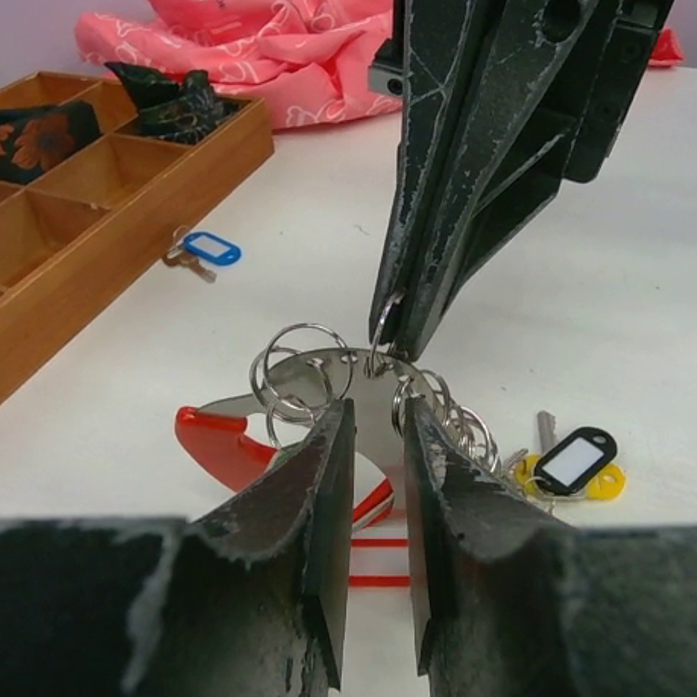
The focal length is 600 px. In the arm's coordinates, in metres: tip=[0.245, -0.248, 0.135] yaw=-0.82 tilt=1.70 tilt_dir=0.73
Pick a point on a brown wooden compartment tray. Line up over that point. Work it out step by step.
Brown wooden compartment tray: at (15, 264)
Where the gripper would land: (377, 408)
Gap right in the image ≈ -0.262 m
Gap up in the image ≈ 0.234 m
Image right, in the arm's axes = (cos(yaw), sin(yaw)) = (cos(-0.82), sin(-0.82)) = (0.682, -0.731)
Image up, in the arm's axes = (-sin(yaw), cos(yaw)) = (0.731, 0.682)
Move = gap right × image right + gap up × image up = -0.262 × (0.682, -0.731) + 0.234 × (0.731, 0.682) = (-0.008, 0.351) m
Target = tip + move = (0.245, -0.248) + (-0.008, 0.351) = (0.237, 0.103) m
Distance to move = √((-0.008)² + 0.351²) = 0.351 m
Lined up already (within 0.02 m)? 0.351 ≥ 0.02, so no
